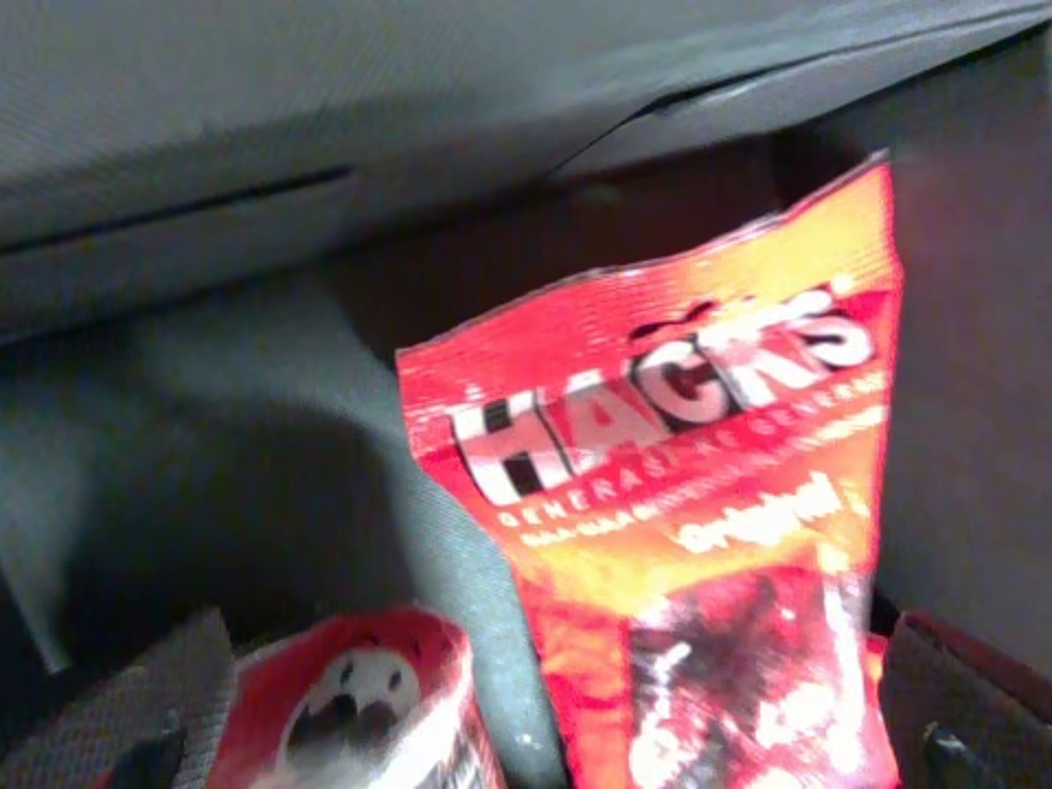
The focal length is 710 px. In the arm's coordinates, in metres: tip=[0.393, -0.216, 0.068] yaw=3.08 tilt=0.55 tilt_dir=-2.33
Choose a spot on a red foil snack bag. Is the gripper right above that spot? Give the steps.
Red foil snack bag: pixel (645, 415)
Spot straight below the gripper: (426, 528)
Offset right in the picture: about 0.034 m
Offset up in the picture: about 0.028 m
Picture right, in the arm's axes = (cos(yaw), sin(yaw)) = (cos(3.08), sin(3.08)) = (-0.998, 0.062)
Picture up, in the arm's axes = (-sin(yaw), cos(yaw)) = (-0.062, -0.998)
Move = offset right * picture right + offset up * picture up = 0.034 * (-0.998, 0.062) + 0.028 * (-0.062, -0.998) = (-0.036, -0.026) m
New position = tip + move = (0.393, -0.216) + (-0.036, -0.026) = (0.357, -0.242) m
Length of the move = sqrt((-0.036)^2 + (-0.026)^2) = 0.044 m
Lined up (within 0.02 m)? 0.044 >= 0.02, so no
